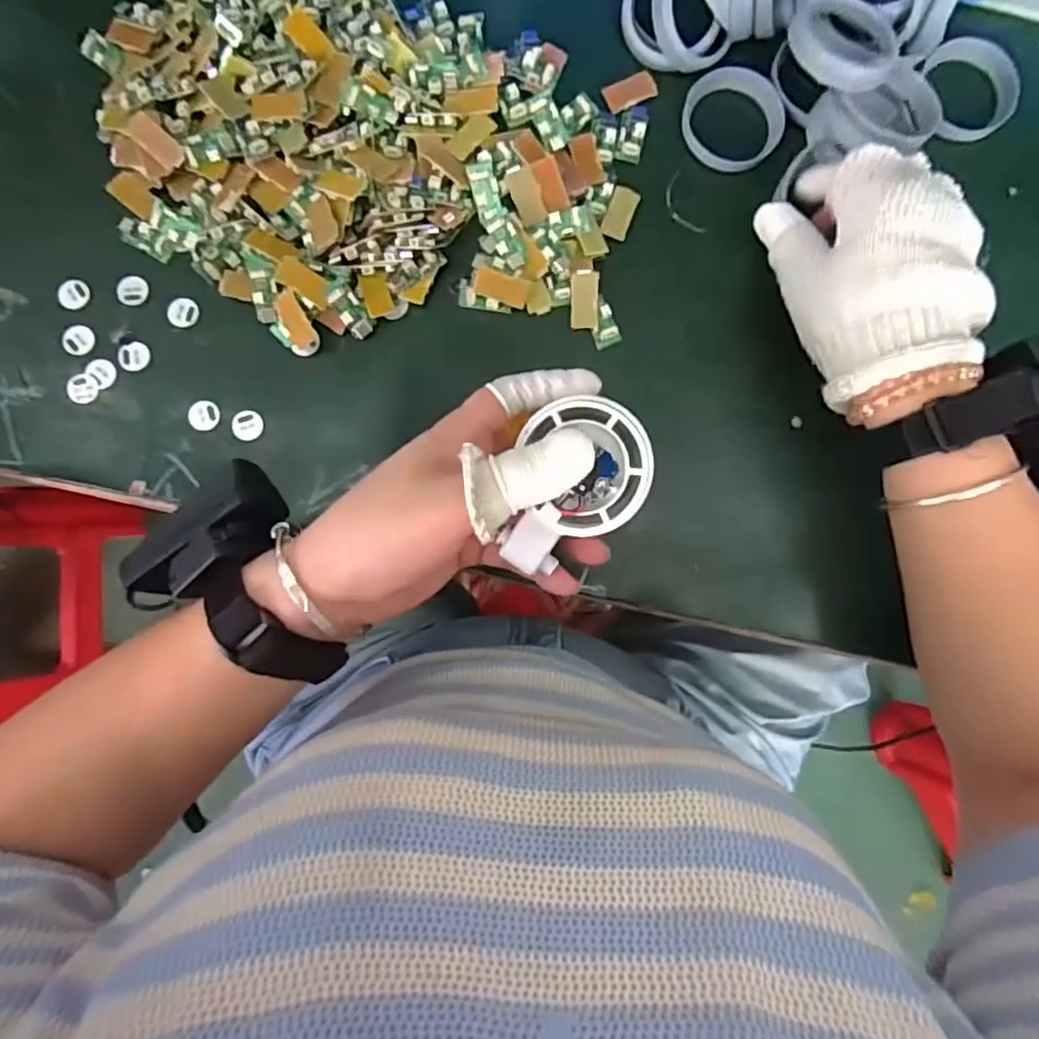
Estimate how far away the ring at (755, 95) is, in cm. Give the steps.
Edge pixels: (733, 65), (733, 173)
Actual size: about 6.4 cm
Size in pixels = 173 - 65 = 108 px
Focal length: about 640 px
Distance = focal length * actual size / size in pixels = 640 * 6.4 / 108 = 37.9 cm
